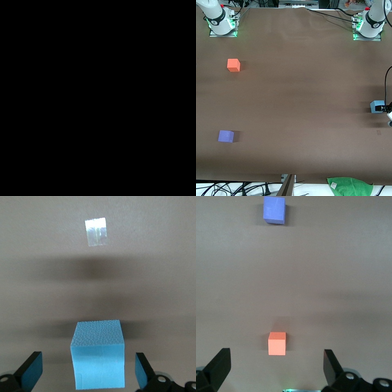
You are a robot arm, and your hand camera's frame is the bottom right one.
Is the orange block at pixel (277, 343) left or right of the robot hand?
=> left
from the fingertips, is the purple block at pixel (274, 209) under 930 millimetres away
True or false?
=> true
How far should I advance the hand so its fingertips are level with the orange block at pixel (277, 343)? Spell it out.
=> three hundred eighty-nine millimetres
